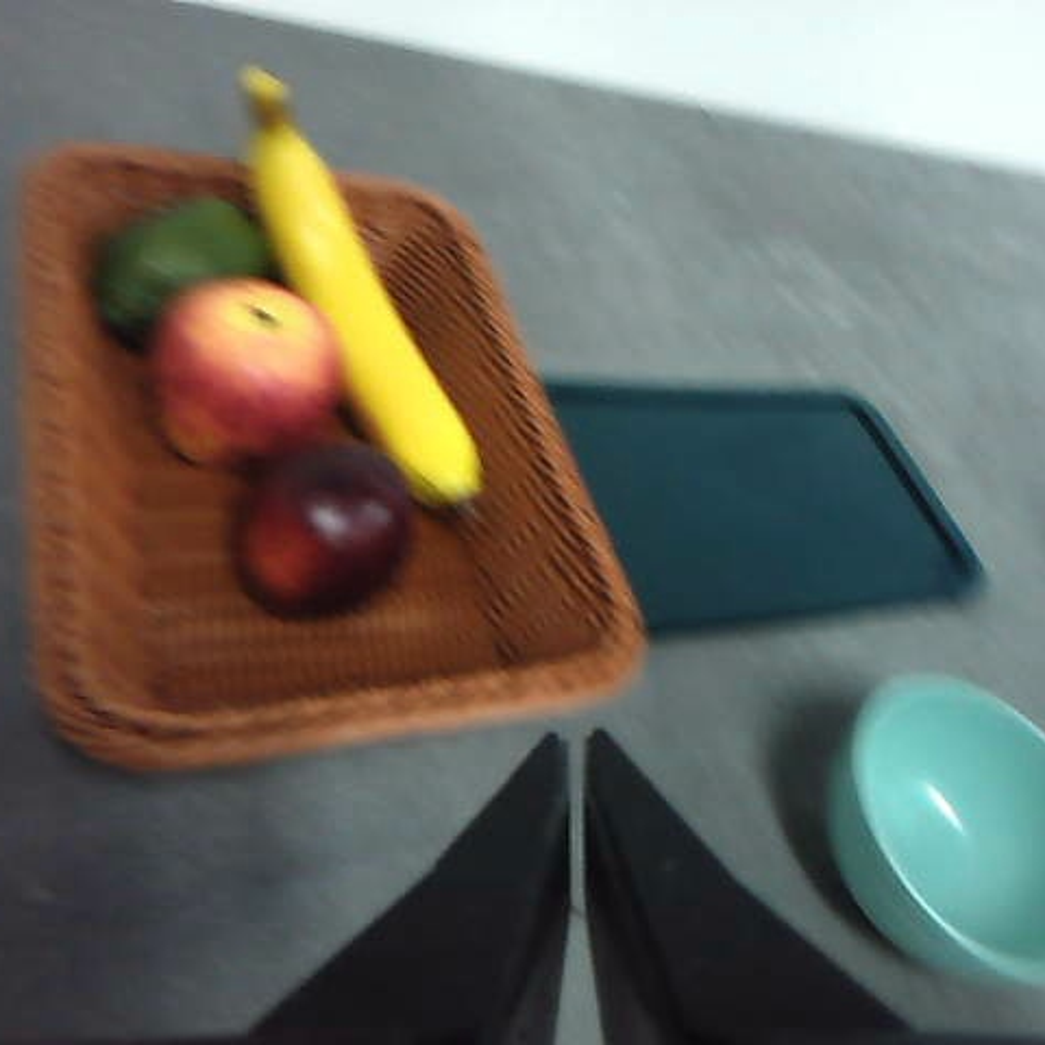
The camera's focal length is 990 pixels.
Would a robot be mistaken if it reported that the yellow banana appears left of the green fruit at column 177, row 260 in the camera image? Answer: yes
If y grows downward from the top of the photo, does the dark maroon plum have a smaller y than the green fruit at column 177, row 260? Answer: no
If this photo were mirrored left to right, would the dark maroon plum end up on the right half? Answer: yes
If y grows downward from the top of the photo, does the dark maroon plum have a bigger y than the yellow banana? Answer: yes
